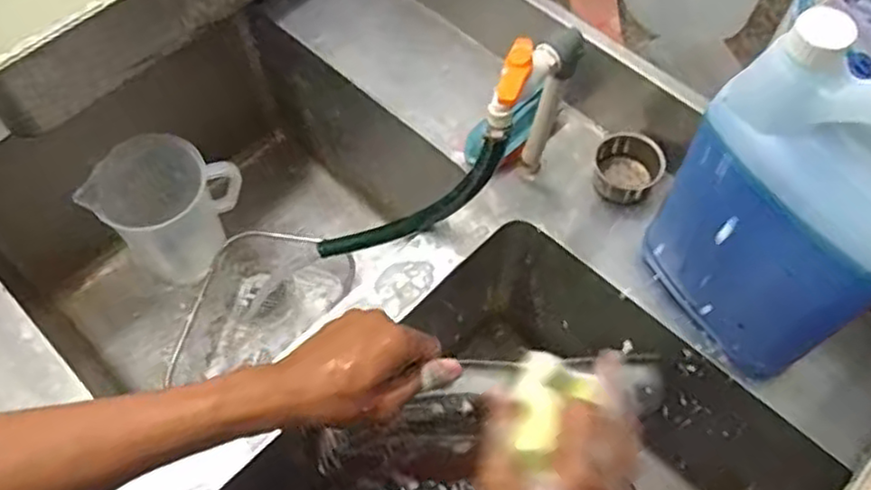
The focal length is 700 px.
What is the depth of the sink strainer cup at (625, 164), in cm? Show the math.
Endpoints: (593, 168), (666, 168)
Real size ≈ 8.1 cm
Size in pixels = 666 - 593 = 73 px
Depth = focal length · real size / size in pixels = 700 · 8.1 / 73 = 77.7 cm
